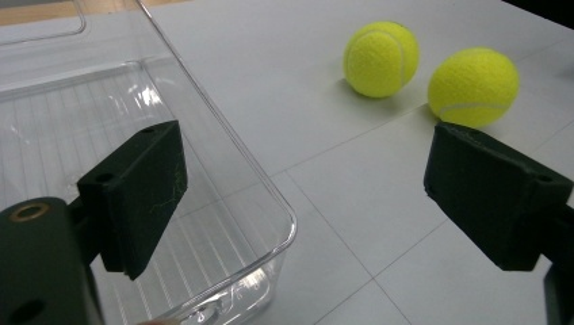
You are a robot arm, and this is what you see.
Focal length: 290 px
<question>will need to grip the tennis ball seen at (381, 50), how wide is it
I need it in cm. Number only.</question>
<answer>6.1</answer>
